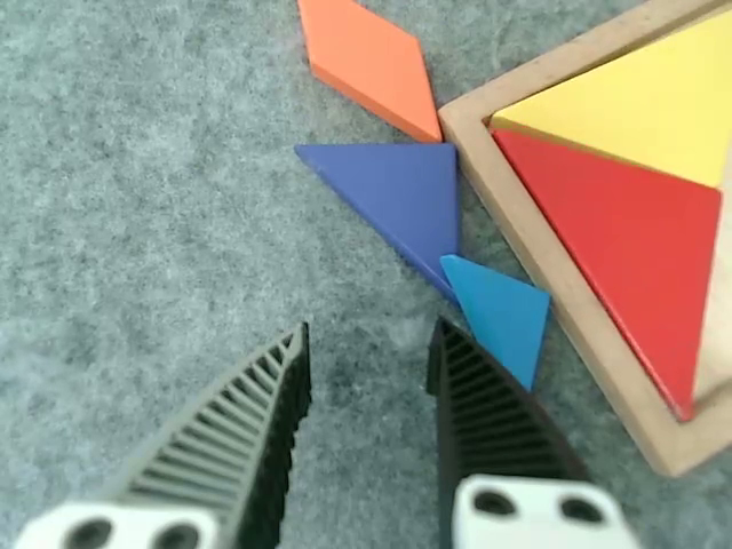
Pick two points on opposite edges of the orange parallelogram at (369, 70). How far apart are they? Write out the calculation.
Actual size ≈ 2.7 cm
Opposite edges: (352, 99), (397, 26)
Size in the image = √((397 − 352)² + (99 − 26)²) = 86 px
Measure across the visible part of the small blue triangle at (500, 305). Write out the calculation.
Actual size ≈ 3.4 cm
Opposite edges: (451, 255), (540, 345)
Size in the image = √((540 − 451)² + (345 − 255)²) = 127 px
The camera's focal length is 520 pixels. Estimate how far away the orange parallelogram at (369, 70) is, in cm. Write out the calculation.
Distance from the camera = focal length × actual size ÷ size in the image = 520 × 2.7 ÷ 86 = 16.3 cm
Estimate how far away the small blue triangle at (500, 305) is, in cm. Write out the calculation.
Distance from the camera = focal length × actual size ÷ size in the image = 520 × 3.4 ÷ 127 = 13.9 cm
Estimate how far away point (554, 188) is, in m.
0.146
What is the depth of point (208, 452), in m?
0.088
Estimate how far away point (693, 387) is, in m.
0.140
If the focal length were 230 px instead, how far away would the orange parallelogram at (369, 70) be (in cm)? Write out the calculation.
Distance from the camera = focal length × actual size ÷ size in the image = 230 × 2.7 ÷ 86 = 7.2 cm
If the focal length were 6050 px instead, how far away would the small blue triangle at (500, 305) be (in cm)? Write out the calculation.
Distance from the camera = focal length × actual size ÷ size in the image = 6050 × 3.4 ÷ 127 = 162.0 cm
